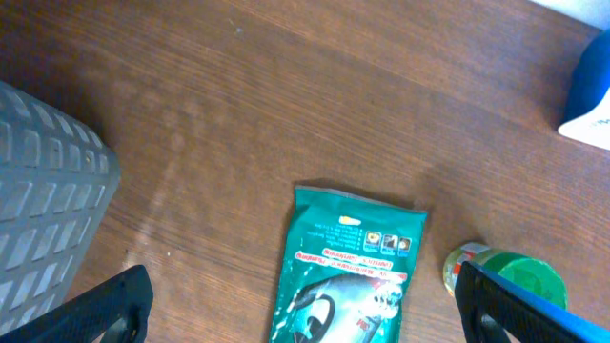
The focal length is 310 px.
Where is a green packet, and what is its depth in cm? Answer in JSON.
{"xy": [355, 234], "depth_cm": 31.1}
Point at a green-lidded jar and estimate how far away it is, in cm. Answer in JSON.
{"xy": [526, 271], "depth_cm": 25.6}
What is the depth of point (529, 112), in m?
0.36
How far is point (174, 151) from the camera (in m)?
0.33
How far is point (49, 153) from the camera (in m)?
0.20
